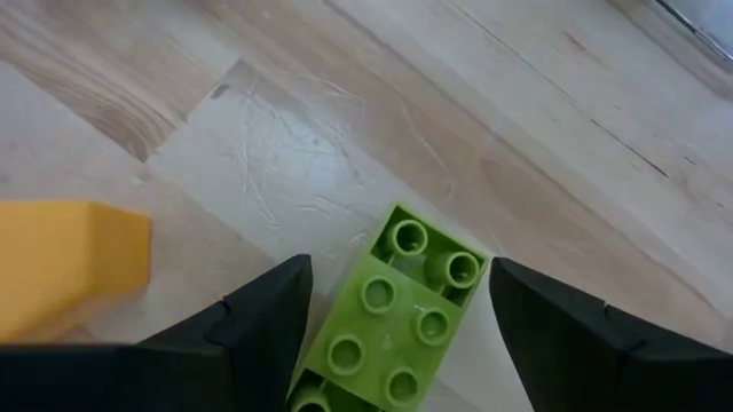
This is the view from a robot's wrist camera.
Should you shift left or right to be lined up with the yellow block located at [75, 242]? left
